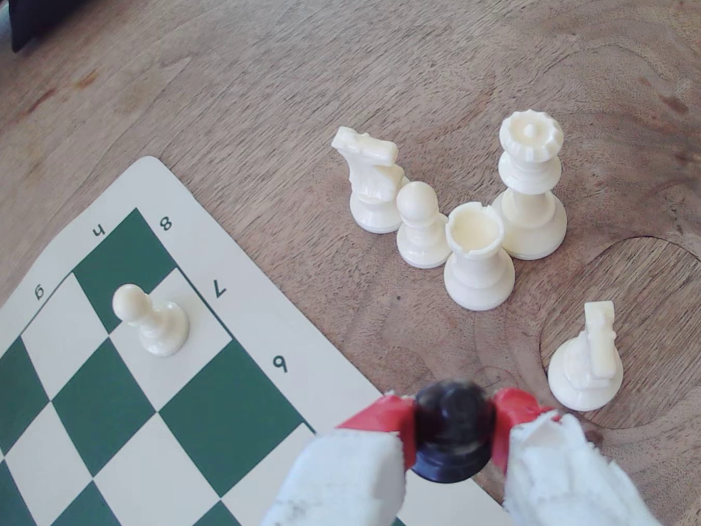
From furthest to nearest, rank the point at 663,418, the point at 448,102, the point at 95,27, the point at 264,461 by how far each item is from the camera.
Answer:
the point at 95,27 > the point at 448,102 > the point at 264,461 > the point at 663,418

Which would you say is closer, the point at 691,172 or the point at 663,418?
the point at 663,418

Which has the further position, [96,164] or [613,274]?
[96,164]

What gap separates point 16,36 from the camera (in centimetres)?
30.5

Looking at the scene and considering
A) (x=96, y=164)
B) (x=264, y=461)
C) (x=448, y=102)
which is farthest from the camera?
(x=96, y=164)

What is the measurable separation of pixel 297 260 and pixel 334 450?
118 millimetres

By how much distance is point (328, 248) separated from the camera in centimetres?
20.9

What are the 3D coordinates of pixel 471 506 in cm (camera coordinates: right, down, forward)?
(3.2, 6.7, 16.3)

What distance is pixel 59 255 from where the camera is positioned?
0.236 m

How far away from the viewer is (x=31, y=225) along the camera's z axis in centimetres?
25.1

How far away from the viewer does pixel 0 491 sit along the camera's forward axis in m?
0.198

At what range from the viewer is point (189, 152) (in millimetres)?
243

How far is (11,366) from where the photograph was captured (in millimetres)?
220

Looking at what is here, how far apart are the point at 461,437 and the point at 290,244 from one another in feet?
0.373

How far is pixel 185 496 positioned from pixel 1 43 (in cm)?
33.9

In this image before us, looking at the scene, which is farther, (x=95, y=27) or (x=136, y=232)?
(x=95, y=27)

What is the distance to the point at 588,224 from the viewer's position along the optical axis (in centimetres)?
19.3

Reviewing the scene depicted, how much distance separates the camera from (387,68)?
23.9 cm

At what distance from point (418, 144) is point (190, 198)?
0.086 metres

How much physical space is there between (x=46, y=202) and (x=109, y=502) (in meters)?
0.138

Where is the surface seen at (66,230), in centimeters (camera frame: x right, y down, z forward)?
(-12.0, -1.4, 24.0)

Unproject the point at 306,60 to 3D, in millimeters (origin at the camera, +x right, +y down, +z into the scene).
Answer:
(-20, -83, 251)

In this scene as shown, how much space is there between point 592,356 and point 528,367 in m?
0.037
